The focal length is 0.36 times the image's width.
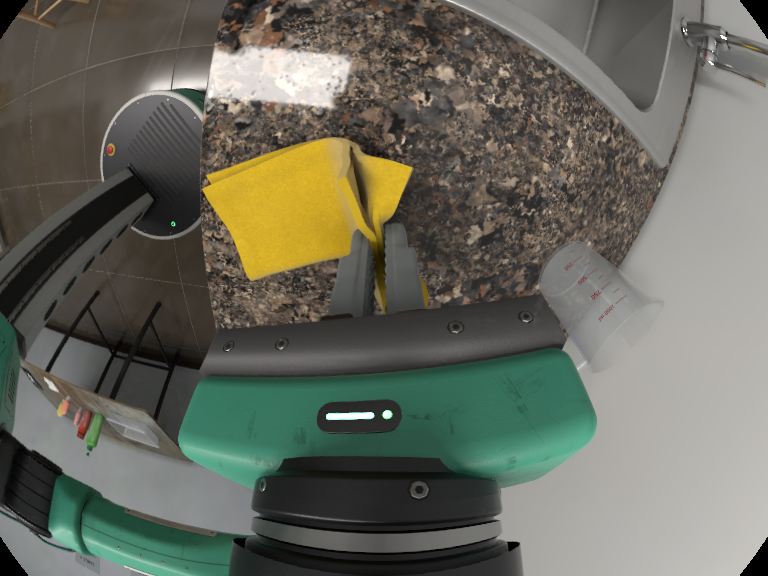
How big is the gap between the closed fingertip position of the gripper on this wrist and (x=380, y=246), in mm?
11

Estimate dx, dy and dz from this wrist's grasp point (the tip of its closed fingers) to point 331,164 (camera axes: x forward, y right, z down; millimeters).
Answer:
(47, -41, -73)

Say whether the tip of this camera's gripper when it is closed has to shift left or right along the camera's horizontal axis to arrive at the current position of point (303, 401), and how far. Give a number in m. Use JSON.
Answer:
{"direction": "left", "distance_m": 0.017}

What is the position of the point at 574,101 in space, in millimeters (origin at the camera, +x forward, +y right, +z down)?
(197, 204, -199)

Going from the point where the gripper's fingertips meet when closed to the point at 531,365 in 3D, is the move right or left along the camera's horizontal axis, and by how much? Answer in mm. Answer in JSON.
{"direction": "right", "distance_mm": 37}

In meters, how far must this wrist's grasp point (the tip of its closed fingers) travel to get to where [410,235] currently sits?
0.12

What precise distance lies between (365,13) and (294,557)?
285 millimetres

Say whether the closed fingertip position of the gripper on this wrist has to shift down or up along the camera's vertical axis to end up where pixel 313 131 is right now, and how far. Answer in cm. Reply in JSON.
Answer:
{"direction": "up", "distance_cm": 10.3}

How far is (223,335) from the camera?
84 mm

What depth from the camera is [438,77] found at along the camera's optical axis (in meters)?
0.18

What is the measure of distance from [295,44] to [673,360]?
0.60 metres

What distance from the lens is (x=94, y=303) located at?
1195 millimetres

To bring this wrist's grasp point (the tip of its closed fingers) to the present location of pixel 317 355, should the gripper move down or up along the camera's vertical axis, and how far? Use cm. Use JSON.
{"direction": "down", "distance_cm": 4.7}

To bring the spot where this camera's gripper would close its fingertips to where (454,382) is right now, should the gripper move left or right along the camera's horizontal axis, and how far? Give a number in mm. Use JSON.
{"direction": "right", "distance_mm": 18}

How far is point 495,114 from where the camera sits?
0.682 ft

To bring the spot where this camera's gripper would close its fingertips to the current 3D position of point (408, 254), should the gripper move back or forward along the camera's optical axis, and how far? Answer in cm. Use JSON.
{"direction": "back", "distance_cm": 3.6}

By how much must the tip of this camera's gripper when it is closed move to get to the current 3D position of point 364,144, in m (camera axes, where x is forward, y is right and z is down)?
(0.054, -0.015, -0.095)

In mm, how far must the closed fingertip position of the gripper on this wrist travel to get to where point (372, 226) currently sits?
18

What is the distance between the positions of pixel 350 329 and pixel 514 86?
26.5cm

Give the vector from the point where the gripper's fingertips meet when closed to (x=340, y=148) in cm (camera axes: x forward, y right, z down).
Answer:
(1.6, -2.9, -7.1)
